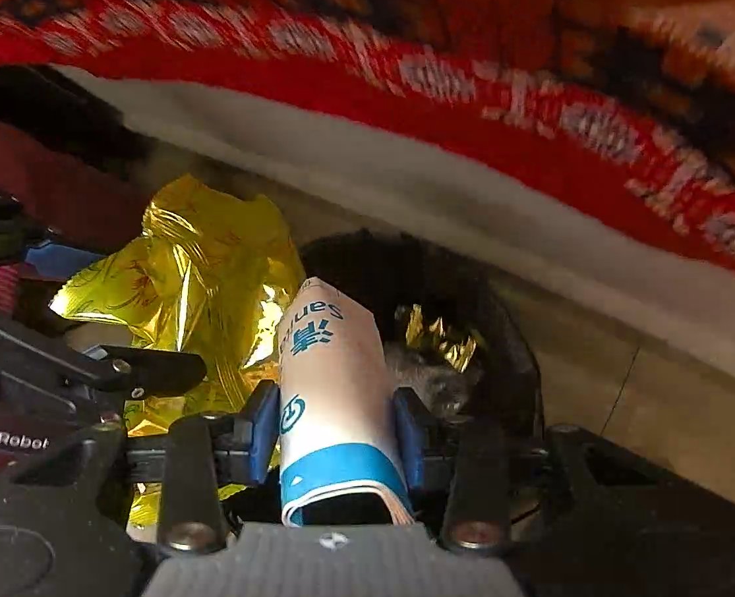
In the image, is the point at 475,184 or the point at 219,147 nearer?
the point at 475,184

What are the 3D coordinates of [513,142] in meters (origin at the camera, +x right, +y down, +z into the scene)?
(0.050, -0.052, 0.154)

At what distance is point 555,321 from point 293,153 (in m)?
0.34

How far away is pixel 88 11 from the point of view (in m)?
0.17

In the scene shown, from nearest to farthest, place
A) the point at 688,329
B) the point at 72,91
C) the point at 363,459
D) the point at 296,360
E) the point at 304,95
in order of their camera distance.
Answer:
1. the point at 363,459
2. the point at 296,360
3. the point at 304,95
4. the point at 688,329
5. the point at 72,91

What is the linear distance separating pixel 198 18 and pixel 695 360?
0.57 m

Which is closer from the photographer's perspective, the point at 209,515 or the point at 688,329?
the point at 209,515

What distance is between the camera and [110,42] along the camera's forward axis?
0.20m

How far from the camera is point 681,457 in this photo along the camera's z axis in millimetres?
470

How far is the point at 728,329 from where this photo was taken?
1.119 feet

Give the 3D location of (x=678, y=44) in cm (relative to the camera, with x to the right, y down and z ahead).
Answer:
(6.2, -4.8, 7.2)

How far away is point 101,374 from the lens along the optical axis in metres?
0.13

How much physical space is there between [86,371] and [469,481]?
11.4 cm

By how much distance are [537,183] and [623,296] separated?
304 mm

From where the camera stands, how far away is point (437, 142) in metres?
0.19

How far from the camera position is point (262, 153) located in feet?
1.78

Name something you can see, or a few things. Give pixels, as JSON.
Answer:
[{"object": "dark round trash bin", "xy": [513, 358]}]

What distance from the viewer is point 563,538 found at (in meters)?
0.06
